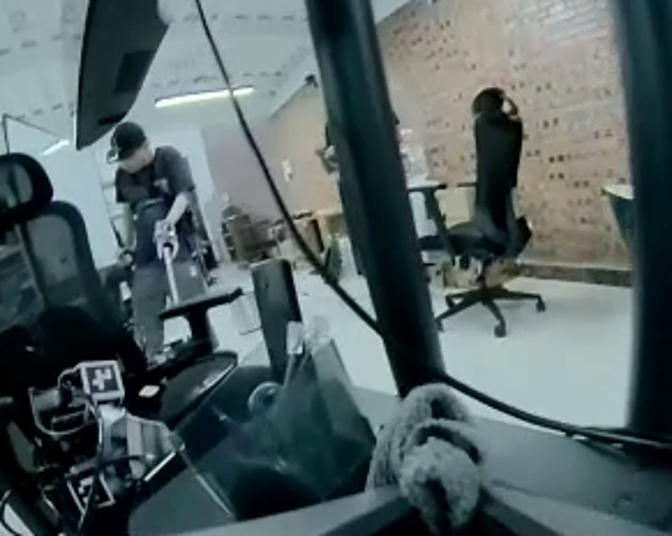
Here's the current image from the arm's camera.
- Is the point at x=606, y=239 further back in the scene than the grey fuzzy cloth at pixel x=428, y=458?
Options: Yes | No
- Yes
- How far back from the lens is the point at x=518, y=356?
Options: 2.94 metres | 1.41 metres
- 1.41 metres
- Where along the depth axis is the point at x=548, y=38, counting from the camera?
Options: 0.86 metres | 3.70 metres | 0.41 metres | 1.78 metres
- 1.78 metres
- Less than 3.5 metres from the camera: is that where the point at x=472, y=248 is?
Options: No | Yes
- Yes
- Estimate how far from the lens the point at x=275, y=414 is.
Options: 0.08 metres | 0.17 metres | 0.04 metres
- 0.17 metres
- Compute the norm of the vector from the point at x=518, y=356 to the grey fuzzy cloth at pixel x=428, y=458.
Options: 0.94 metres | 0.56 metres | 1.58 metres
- 1.58 metres
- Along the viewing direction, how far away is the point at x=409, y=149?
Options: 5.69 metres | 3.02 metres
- 3.02 metres
